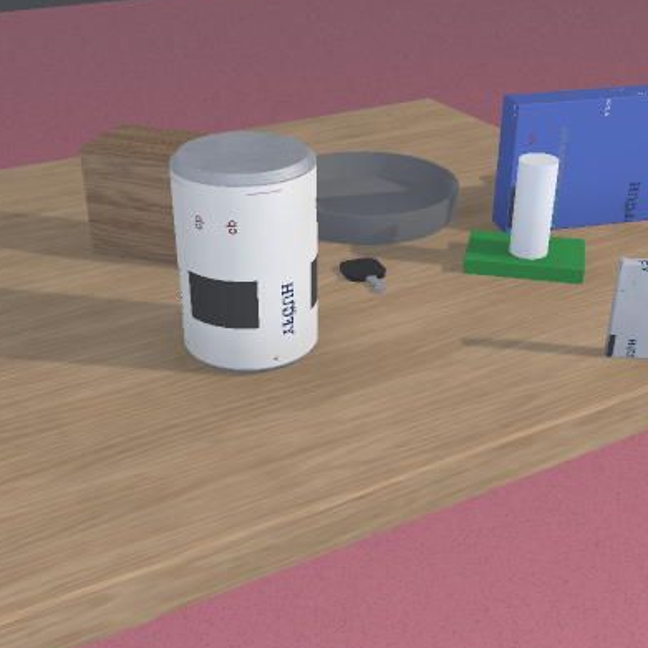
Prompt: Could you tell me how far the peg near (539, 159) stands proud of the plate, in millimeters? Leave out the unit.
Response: 61

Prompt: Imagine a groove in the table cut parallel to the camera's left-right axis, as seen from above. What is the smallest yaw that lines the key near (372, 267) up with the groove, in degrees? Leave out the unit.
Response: 70

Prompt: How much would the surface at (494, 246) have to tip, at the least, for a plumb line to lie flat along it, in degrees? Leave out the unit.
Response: 90

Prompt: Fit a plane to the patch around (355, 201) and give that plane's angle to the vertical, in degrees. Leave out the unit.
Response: 90

